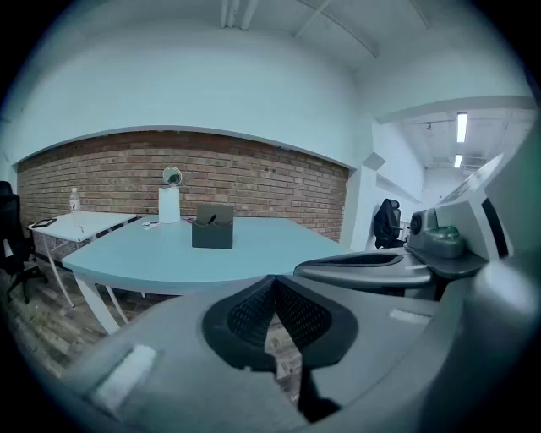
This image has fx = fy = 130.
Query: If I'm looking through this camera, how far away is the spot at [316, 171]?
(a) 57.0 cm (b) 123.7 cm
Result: (b) 123.7 cm
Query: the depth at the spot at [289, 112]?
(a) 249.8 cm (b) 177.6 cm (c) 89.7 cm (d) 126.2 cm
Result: (c) 89.7 cm
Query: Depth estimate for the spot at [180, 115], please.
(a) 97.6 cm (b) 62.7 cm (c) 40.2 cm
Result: (b) 62.7 cm
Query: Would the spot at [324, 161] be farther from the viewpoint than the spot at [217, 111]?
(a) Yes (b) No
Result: (a) Yes
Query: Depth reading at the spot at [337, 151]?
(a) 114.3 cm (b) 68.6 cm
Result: (a) 114.3 cm
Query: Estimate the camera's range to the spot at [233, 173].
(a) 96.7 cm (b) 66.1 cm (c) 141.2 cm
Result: (a) 96.7 cm
